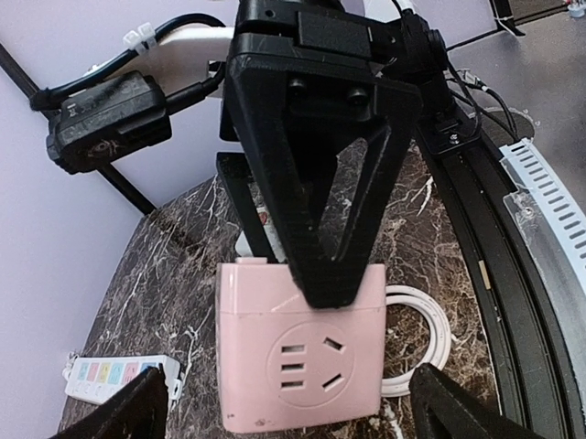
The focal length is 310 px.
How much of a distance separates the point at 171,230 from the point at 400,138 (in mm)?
613

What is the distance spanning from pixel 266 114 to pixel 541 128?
0.365 metres

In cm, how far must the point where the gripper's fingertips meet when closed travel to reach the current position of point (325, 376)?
1.2

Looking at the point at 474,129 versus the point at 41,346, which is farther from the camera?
the point at 41,346

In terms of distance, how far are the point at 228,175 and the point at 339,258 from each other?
85 mm

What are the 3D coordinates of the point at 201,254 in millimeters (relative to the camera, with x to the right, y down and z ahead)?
(-138, 56, 504)

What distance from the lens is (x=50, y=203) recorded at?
615 mm

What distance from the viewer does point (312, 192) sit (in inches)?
6.45

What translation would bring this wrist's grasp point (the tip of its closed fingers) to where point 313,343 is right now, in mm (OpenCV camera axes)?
(7, -14, 4)

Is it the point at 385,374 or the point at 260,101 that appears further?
the point at 385,374

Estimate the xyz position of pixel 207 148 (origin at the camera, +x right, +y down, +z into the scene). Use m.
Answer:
(-0.191, -0.176, 0.738)

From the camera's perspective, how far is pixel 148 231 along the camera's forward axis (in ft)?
2.360

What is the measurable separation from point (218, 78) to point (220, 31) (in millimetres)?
20

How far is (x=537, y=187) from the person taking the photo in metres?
0.239

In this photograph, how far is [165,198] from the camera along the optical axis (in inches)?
34.46

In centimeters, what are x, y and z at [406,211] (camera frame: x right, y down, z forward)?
(13.2, -1.0, 32.6)

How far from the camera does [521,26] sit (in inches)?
16.11

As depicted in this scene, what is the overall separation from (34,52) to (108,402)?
90.4 cm

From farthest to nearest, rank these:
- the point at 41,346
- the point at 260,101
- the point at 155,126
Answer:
1. the point at 41,346
2. the point at 155,126
3. the point at 260,101

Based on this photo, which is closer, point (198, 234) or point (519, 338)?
point (519, 338)

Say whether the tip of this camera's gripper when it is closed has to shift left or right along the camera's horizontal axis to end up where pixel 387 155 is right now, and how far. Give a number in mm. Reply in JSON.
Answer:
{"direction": "right", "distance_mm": 31}

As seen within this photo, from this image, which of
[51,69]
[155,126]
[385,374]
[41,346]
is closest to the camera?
[155,126]

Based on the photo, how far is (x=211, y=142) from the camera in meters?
0.724

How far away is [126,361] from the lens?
1.235 ft

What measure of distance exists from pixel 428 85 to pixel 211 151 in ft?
1.767

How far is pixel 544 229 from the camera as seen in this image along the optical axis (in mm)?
212

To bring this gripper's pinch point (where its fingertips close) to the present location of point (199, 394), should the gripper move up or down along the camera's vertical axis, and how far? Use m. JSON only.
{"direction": "down", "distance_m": 0.145}
